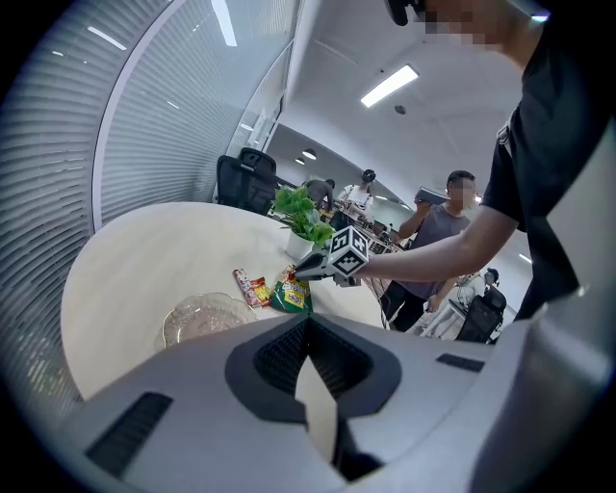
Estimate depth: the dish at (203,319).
0.202 metres
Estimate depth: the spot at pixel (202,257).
0.344 metres
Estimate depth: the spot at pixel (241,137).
1.199 metres
